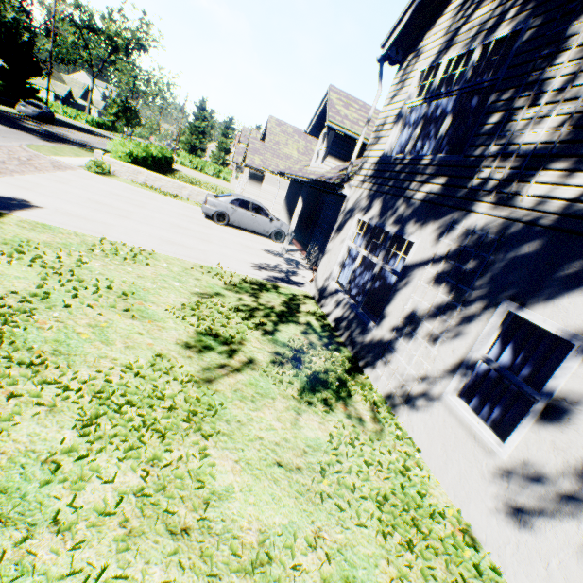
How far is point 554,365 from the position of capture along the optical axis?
11.4 feet

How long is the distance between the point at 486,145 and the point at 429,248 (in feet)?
5.81

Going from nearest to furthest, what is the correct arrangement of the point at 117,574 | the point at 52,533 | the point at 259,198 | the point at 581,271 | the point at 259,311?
1. the point at 117,574
2. the point at 52,533
3. the point at 581,271
4. the point at 259,311
5. the point at 259,198

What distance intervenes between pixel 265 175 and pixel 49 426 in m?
24.0

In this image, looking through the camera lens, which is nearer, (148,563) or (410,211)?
(148,563)

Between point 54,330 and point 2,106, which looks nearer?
point 54,330

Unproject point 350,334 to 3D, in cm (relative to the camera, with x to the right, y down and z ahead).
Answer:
(138, 102, 709)

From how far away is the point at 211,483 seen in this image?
119 inches

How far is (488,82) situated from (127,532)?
7607 millimetres

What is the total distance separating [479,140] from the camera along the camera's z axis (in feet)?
16.0

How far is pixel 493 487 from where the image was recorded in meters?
3.46

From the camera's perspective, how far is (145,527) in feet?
8.19

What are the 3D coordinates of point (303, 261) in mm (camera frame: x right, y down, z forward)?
(582, -1406, 14089)

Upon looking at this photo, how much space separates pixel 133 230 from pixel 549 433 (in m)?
10.6

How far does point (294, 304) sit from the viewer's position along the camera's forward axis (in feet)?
27.8

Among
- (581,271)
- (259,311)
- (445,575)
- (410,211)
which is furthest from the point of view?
(259,311)

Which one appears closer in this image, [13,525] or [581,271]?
[13,525]

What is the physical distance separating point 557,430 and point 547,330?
120 cm

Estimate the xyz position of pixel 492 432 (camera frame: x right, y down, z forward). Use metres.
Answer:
(2.56, 1.79, 3.80)

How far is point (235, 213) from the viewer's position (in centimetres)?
1490

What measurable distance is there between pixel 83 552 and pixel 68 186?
13.1m

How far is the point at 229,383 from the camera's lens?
4.50 m

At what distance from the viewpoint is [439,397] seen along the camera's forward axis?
4415 mm
